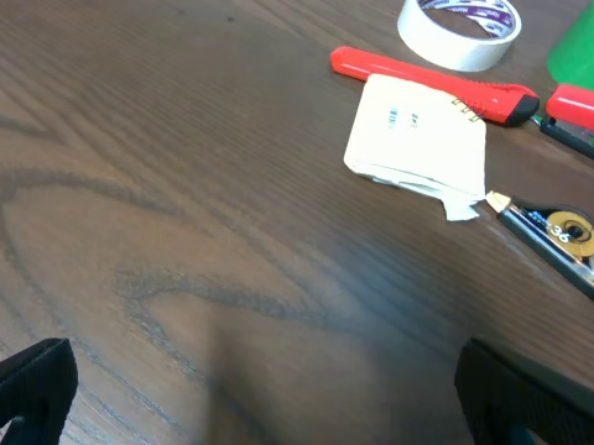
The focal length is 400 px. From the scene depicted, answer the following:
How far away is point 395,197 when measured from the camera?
24.5cm

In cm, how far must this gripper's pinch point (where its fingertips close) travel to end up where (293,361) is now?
9.6

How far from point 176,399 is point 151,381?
0.01 meters

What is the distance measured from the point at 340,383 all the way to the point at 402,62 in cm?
22.2

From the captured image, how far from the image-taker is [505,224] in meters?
0.25

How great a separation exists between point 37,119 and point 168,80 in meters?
0.09

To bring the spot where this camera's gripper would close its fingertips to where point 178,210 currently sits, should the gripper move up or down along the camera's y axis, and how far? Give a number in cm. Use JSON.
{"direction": "up", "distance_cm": 4.1}

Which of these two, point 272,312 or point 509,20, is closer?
point 272,312

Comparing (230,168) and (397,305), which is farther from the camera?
(230,168)

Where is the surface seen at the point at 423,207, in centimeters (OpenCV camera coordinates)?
(7.5, -0.9, 24.5)

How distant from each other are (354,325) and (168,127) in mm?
159

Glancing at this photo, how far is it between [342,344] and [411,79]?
189 mm

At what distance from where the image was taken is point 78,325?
0.18 m

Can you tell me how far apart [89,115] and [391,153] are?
0.18 metres

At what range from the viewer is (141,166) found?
0.23 meters

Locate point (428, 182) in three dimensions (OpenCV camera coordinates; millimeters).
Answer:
(75, -23, 238)

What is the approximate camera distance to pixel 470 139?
0.26 meters

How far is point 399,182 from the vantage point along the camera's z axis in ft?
0.79

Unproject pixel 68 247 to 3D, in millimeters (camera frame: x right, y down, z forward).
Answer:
(-115, 13, 193)

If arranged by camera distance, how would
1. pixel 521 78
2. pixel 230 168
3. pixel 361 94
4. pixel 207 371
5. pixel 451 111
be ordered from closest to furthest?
pixel 207 371 < pixel 230 168 < pixel 451 111 < pixel 361 94 < pixel 521 78

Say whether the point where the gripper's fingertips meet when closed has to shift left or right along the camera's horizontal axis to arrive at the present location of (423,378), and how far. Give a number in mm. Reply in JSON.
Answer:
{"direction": "right", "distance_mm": 67}

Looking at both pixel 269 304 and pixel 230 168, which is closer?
pixel 269 304

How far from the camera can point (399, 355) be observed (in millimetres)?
197

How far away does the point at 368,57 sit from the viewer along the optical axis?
291 millimetres

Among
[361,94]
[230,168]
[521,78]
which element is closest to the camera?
[230,168]

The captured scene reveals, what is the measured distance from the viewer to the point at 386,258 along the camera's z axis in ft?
0.73

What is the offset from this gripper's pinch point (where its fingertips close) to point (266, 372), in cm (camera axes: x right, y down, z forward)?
(-0.6, 3.4, 8.7)
